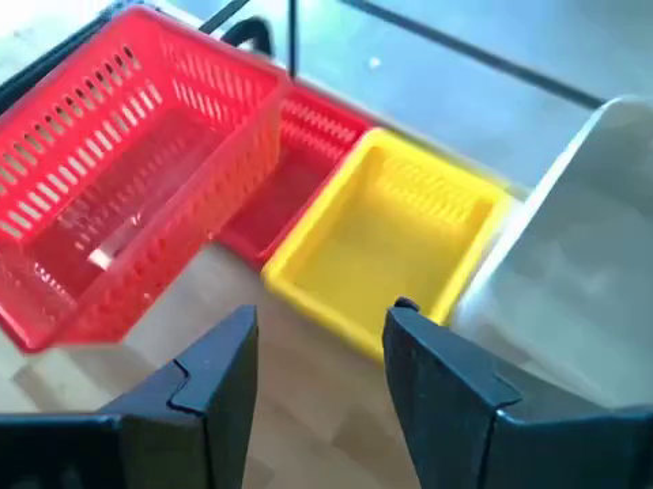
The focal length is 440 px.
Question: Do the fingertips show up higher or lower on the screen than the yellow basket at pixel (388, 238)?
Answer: Lower

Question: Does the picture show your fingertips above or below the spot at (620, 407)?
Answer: Above

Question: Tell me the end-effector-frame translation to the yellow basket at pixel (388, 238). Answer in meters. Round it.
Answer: 0.08 m right, 0.08 m down and 0.28 m forward

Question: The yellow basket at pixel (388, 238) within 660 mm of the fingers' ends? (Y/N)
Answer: Y

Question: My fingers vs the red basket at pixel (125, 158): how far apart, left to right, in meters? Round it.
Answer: 0.11 m left

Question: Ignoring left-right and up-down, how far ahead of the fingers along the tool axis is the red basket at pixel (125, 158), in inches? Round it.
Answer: Approx. 8 in

